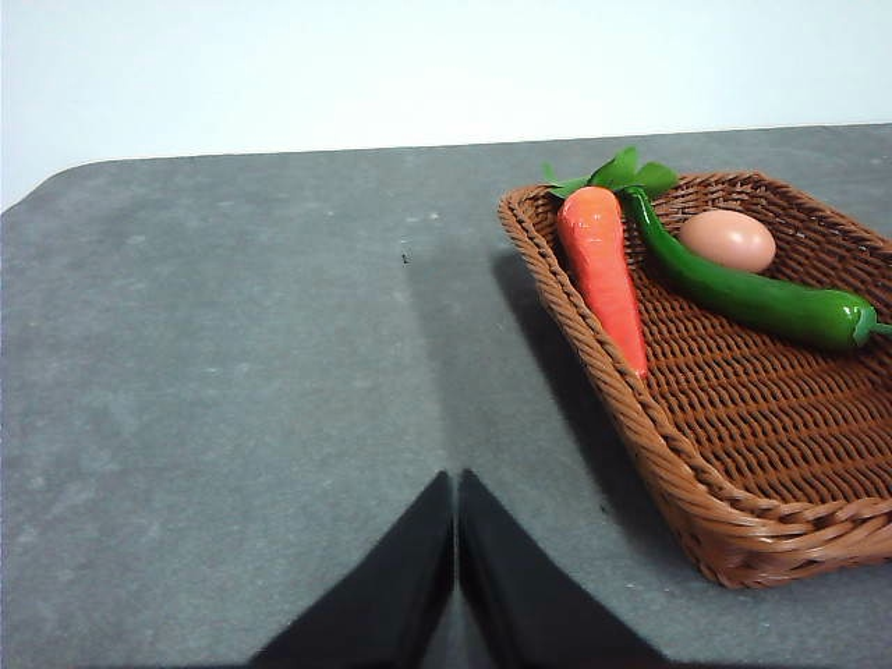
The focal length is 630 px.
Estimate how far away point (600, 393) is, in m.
0.255
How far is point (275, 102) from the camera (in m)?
0.681
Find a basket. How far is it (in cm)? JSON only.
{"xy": [725, 403], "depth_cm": 31.4}
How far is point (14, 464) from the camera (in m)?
0.304
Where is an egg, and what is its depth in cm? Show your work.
Position in the image: (725, 239)
Edges: (687, 220), (774, 257)
Size in pixels = √((774 − 687)² + (257 − 220)²) = 95 px
Real size ≈ 5.8 cm
Depth = focal length × real size ÷ size in pixels = 630 × 5.8 ÷ 95 = 38.5 cm
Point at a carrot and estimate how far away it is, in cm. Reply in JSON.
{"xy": [606, 273], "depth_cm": 35.0}
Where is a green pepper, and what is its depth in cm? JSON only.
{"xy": [754, 296], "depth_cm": 35.6}
